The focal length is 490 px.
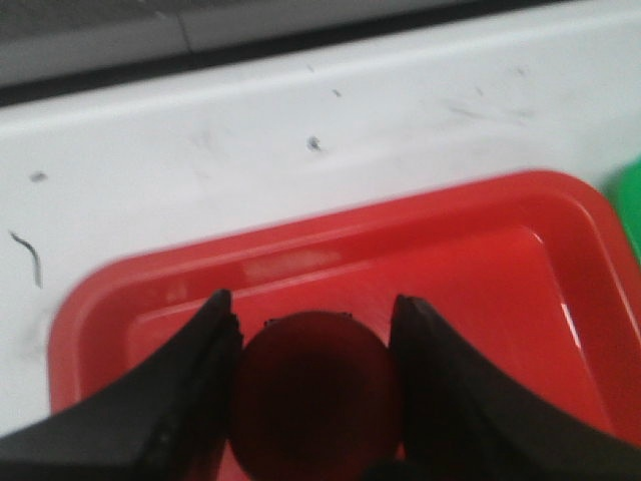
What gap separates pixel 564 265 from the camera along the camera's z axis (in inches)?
9.71

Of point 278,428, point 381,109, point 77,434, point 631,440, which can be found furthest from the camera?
point 381,109

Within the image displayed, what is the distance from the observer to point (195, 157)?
0.270 metres

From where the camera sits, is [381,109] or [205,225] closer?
[205,225]

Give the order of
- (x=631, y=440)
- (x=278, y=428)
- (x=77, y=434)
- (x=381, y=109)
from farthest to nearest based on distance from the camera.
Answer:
1. (x=381, y=109)
2. (x=631, y=440)
3. (x=278, y=428)
4. (x=77, y=434)

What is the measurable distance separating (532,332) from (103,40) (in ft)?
0.854

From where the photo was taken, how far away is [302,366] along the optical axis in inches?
3.95

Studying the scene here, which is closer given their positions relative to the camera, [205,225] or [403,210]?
[403,210]

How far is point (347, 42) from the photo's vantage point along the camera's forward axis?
0.988 feet

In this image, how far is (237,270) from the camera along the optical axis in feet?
0.753

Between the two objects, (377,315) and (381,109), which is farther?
(381,109)

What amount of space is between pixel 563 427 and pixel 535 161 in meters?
0.232

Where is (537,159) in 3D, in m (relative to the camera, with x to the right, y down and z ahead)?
(0.121, -0.033, 0.277)

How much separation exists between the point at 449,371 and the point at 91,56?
0.832 feet

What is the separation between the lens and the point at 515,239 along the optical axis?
259 mm

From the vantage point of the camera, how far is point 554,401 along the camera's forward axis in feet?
0.778

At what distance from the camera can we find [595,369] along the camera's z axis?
23.7 centimetres

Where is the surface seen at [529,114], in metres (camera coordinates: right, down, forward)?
(0.120, -0.060, 0.286)

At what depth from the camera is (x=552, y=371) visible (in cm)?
24.2

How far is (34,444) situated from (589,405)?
24.8 cm

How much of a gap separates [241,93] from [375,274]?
12.9 centimetres

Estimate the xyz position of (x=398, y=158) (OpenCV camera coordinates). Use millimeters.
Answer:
(43, -33, 274)

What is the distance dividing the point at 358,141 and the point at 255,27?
8.4 centimetres
